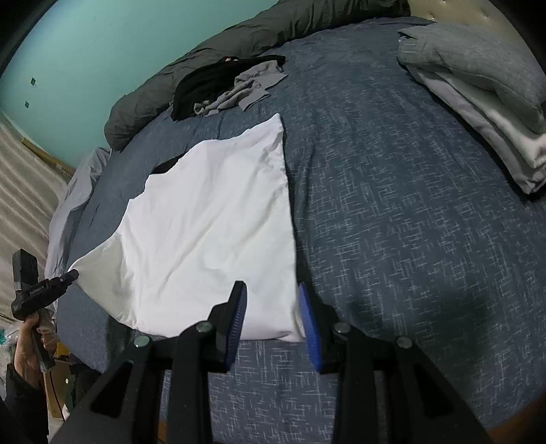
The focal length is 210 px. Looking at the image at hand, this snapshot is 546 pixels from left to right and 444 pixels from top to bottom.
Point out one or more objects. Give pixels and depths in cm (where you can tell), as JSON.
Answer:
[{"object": "black garment", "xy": [212, 85], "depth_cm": 49.1}, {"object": "crumpled grey garment", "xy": [239, 92], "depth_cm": 46.2}, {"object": "dark green duvet", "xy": [205, 44]}]

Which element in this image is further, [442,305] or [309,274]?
[309,274]

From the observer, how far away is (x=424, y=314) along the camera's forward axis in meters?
0.136

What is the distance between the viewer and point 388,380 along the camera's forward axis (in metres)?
0.058

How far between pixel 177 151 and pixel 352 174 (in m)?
0.476

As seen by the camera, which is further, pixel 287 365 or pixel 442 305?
pixel 287 365

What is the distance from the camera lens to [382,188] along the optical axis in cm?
21.1

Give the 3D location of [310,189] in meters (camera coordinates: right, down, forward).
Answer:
(0.046, -0.057, 0.261)

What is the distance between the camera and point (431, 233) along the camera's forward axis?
0.532 feet

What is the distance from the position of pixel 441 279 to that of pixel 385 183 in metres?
0.123

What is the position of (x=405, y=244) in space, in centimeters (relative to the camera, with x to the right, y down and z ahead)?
(12.6, 0.9, 17.3)

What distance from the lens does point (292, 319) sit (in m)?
0.186

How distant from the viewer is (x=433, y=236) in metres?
0.160

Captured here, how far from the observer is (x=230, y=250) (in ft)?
0.870

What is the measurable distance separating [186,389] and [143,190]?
0.598 m

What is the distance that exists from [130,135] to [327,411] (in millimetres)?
1350

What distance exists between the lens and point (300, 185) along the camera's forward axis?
10.51 inches
